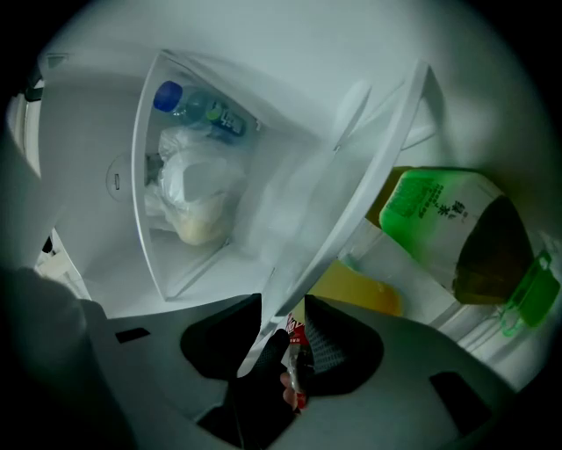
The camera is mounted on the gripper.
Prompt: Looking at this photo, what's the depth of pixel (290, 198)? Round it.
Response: About 14 in.

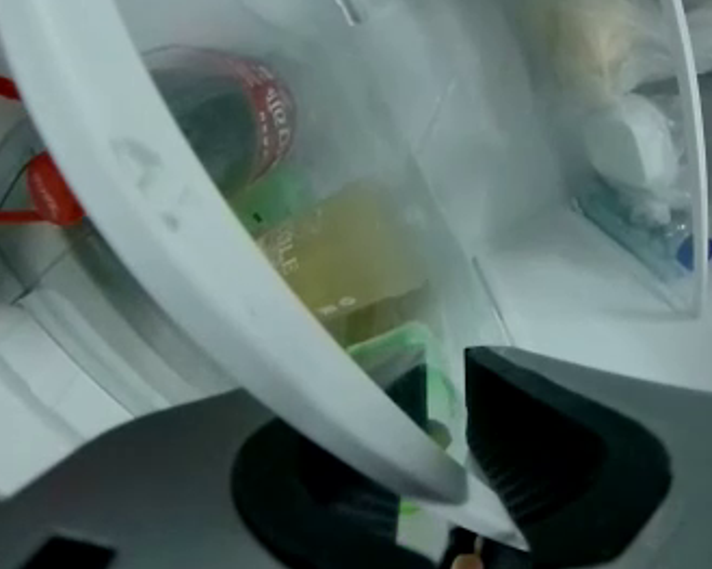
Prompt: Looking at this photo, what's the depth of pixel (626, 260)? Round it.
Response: About 13 in.

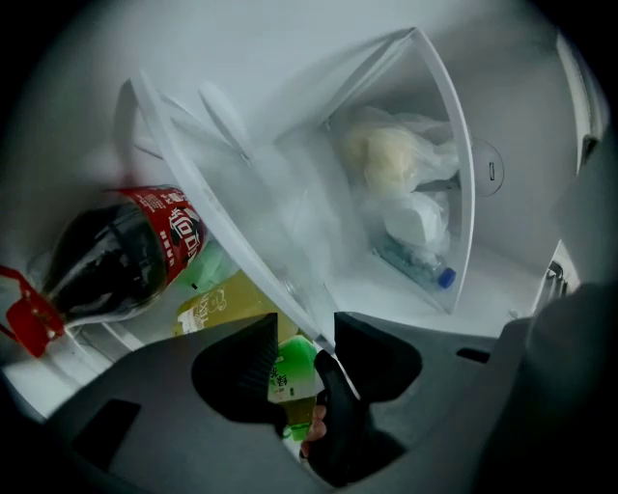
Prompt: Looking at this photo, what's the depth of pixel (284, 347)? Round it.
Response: About 9 in.

